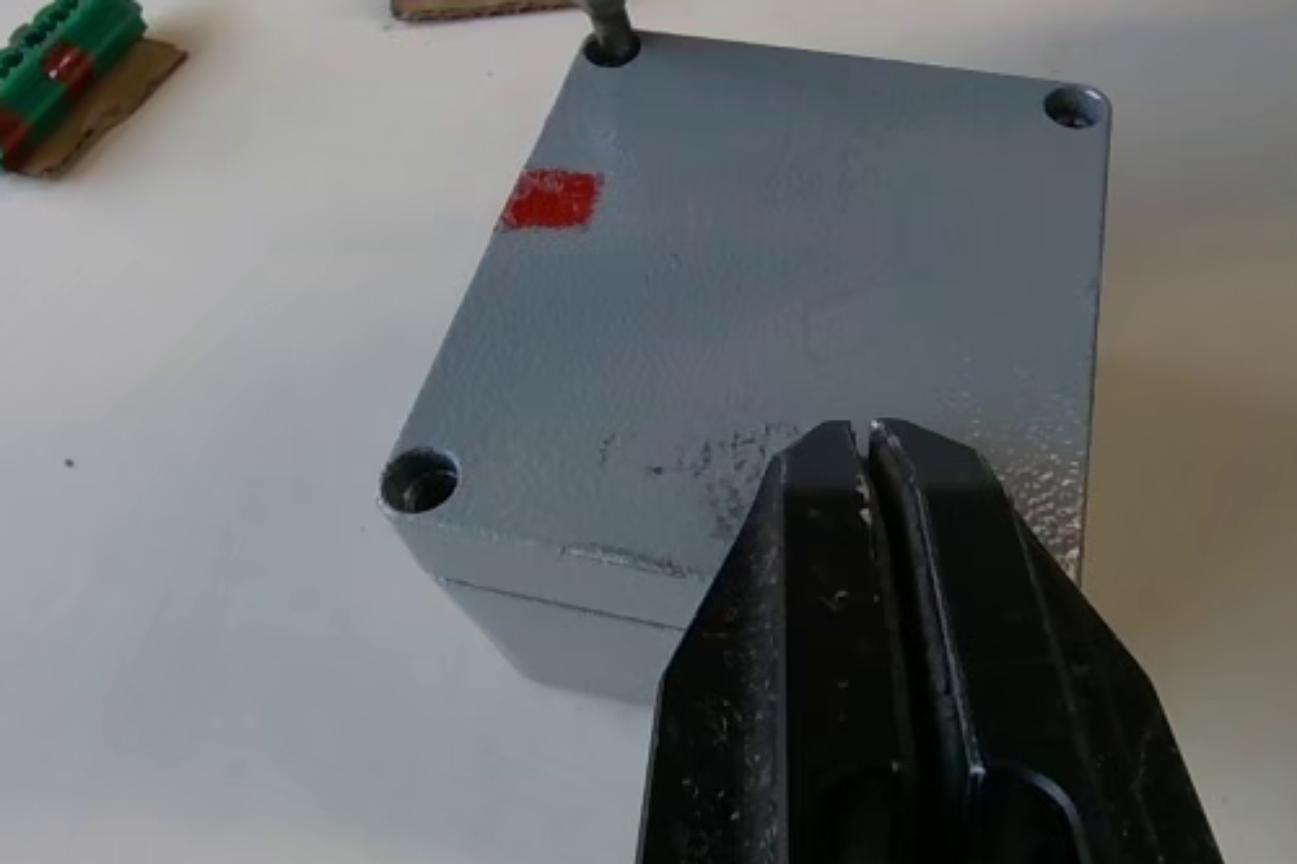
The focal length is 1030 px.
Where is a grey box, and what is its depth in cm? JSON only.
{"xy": [761, 242], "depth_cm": 11.8}
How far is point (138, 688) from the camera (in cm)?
14.6
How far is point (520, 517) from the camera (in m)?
0.102
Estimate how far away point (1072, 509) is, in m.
0.101
